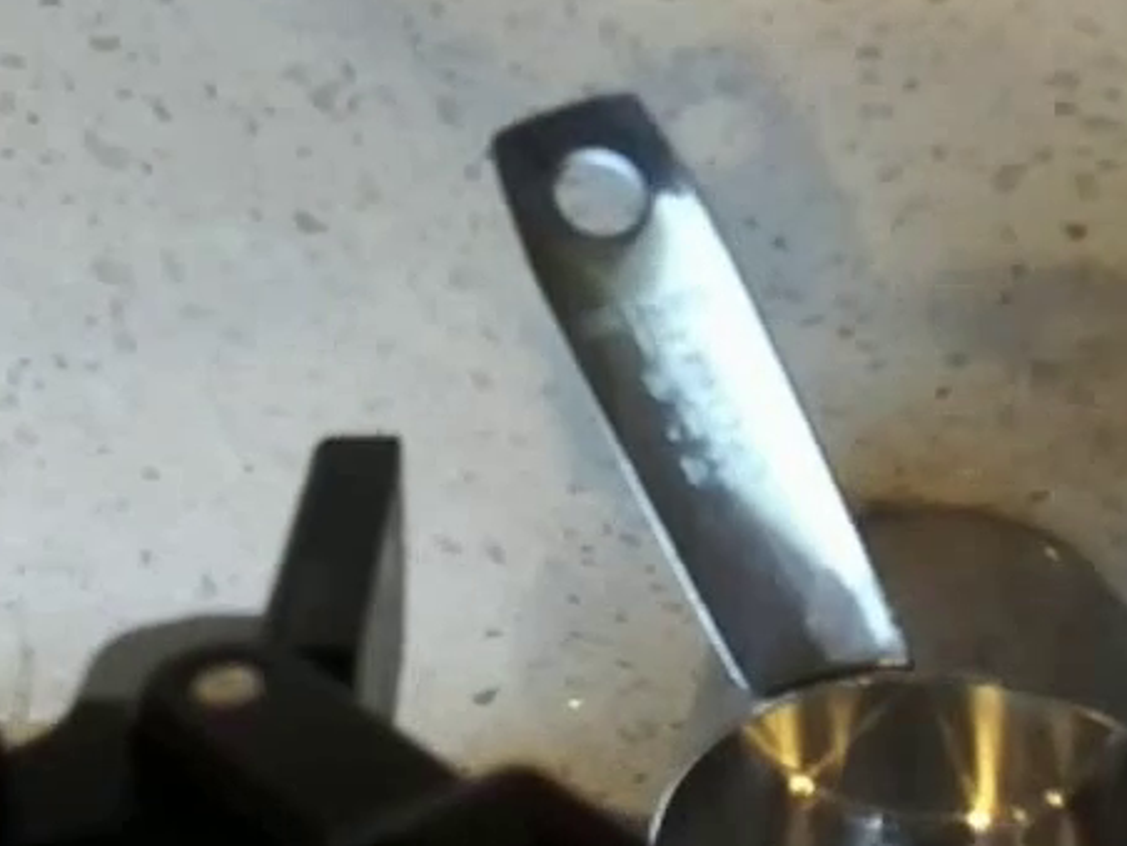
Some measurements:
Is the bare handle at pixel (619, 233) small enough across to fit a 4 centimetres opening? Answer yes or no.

yes

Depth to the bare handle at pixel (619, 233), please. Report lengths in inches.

7.1

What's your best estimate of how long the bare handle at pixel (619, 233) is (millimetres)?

66

